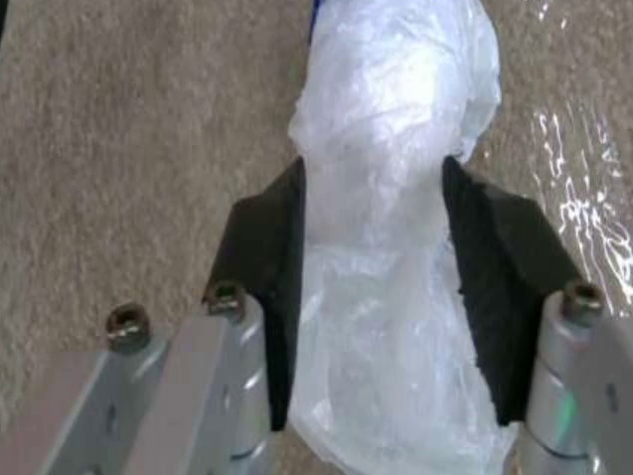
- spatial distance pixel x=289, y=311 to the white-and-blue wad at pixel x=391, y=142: 53 millimetres
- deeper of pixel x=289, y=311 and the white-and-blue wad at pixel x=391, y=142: the white-and-blue wad at pixel x=391, y=142
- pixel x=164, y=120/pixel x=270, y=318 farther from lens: pixel x=164, y=120
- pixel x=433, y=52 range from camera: 132 millimetres
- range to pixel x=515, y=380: 88 millimetres
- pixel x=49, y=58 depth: 245 millimetres
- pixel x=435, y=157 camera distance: 130 millimetres
